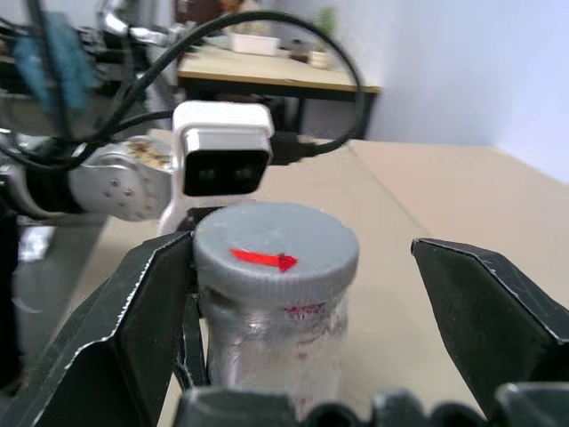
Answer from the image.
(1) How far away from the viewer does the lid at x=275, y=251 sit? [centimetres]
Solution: It's roughly 9.5 centimetres from the lens.
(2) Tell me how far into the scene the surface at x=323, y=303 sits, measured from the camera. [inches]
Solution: 3.6 inches, roughly.
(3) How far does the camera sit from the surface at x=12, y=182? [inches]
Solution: The surface at x=12, y=182 sits about 10.8 inches away.
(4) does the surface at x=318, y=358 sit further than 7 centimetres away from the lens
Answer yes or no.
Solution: Yes.
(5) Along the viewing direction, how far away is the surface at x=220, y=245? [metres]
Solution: Close to 0.092 metres.
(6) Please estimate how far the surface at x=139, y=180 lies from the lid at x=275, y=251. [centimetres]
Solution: Approximately 19.5 centimetres.
